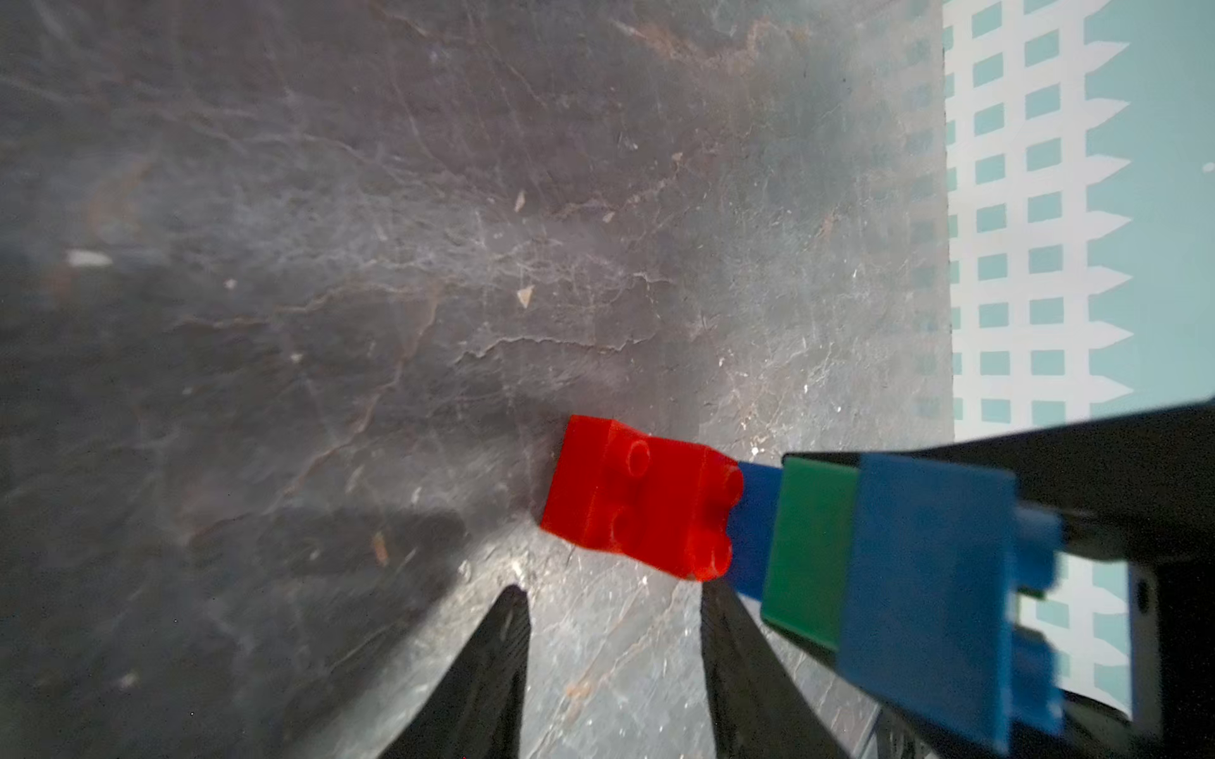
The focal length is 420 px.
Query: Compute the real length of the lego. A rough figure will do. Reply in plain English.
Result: The span of the lego along its longest direction is 50 millimeters.
